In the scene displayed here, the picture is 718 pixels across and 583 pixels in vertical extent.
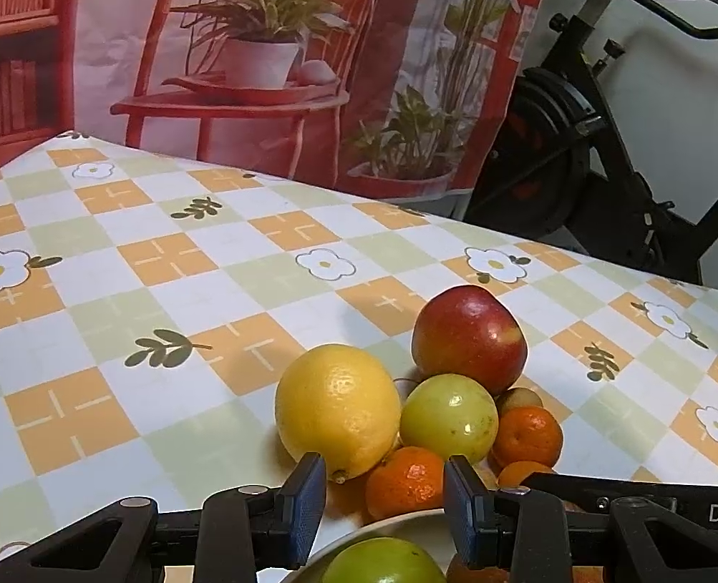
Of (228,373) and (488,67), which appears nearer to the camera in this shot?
(228,373)

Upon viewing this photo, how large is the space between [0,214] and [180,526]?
378 millimetres

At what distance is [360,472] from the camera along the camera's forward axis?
0.210 meters

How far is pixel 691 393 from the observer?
1.160 feet

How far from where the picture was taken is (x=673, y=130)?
1266mm

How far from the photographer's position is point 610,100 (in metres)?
1.401

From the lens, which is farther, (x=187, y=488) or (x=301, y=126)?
(x=301, y=126)

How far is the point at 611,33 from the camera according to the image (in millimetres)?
1343

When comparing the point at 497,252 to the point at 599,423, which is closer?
the point at 599,423

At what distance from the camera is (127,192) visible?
419 millimetres

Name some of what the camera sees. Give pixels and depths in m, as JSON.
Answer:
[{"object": "green fruit", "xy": [382, 576], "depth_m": 0.151}, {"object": "exercise bike", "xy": [637, 183], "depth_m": 1.017}, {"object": "printed backdrop", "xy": [250, 1], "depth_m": 0.740}]

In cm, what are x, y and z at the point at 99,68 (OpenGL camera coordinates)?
(-36.7, 32.3, -65.0)

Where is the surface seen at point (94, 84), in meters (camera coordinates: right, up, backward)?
(-0.377, 0.301, -0.659)

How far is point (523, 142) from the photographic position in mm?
1346

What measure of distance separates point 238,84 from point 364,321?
0.634m

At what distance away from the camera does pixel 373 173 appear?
1.144 metres

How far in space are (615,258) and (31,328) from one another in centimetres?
128.0

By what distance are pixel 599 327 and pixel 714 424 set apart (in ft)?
0.407
